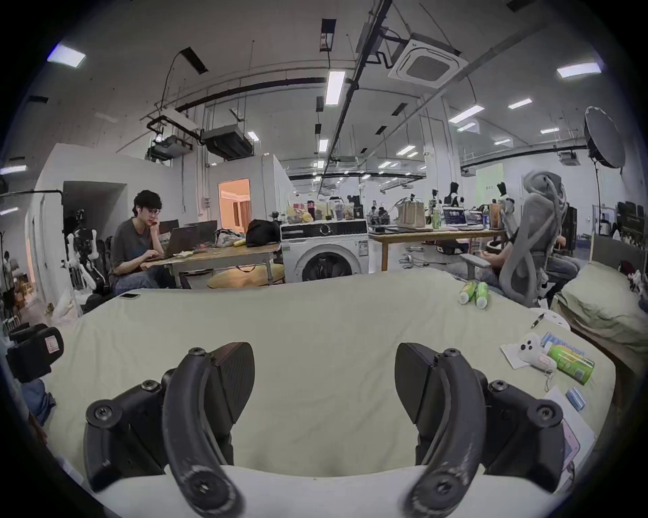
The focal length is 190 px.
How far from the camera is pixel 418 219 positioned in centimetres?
126.3

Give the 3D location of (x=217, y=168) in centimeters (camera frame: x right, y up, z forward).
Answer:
(-352.6, 302.7, 526.3)

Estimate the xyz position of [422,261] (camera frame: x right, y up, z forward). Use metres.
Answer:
(1.886, -0.033, 3.376)

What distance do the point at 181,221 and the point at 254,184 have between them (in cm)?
264.6

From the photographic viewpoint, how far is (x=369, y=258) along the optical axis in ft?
4.68

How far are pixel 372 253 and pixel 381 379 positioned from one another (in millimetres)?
1169

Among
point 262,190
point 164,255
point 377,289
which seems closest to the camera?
point 377,289

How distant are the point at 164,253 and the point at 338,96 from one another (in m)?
4.12

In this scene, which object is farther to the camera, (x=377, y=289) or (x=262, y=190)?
(x=262, y=190)

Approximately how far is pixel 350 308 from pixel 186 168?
6.58 metres

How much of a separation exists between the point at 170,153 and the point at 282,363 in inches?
262.20

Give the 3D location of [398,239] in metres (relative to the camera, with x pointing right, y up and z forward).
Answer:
(0.513, 0.137, 1.250)

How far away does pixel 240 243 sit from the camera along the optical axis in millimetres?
1240

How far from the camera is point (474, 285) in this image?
60.6 centimetres

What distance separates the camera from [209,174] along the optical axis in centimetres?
522.2

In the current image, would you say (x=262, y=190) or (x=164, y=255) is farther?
(x=262, y=190)

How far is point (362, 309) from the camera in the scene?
612 mm

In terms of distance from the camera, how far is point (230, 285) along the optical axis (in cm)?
138.2

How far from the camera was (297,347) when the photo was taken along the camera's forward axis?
442 millimetres

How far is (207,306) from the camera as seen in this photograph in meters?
0.69

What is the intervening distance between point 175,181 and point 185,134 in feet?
4.86

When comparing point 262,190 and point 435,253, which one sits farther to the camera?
point 262,190

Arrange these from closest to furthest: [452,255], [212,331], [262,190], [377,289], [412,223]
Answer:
1. [212,331]
2. [377,289]
3. [412,223]
4. [452,255]
5. [262,190]
